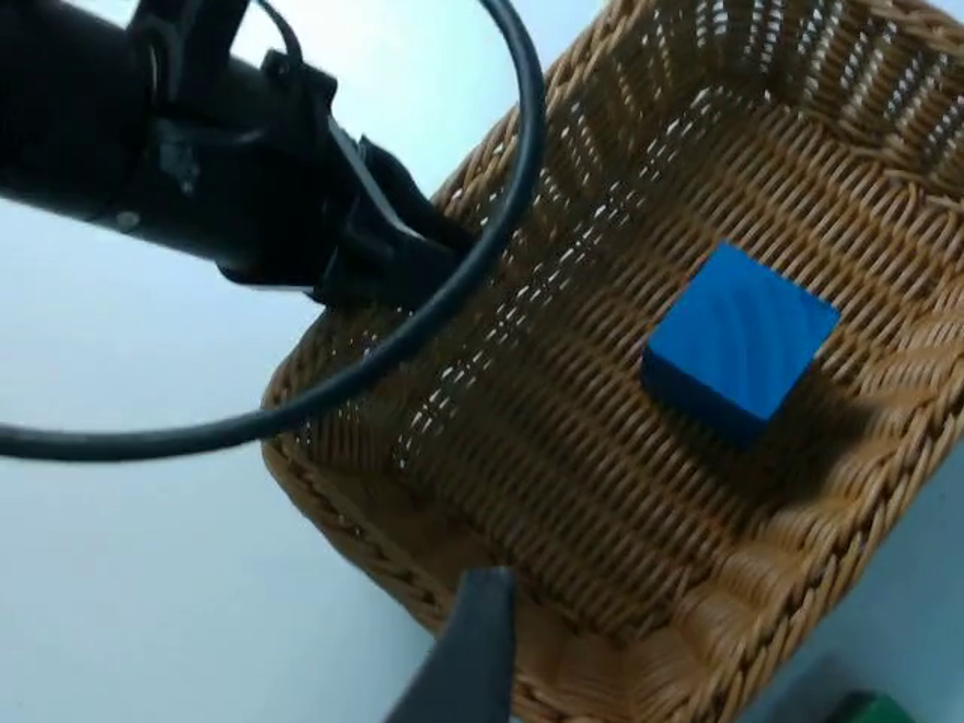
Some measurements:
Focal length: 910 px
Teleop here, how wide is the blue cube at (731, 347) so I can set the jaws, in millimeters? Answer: 50 mm
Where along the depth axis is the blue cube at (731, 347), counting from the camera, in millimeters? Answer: 324 mm
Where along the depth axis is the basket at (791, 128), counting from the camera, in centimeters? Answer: 40.8 cm
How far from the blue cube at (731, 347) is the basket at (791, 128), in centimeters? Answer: 13.9 cm
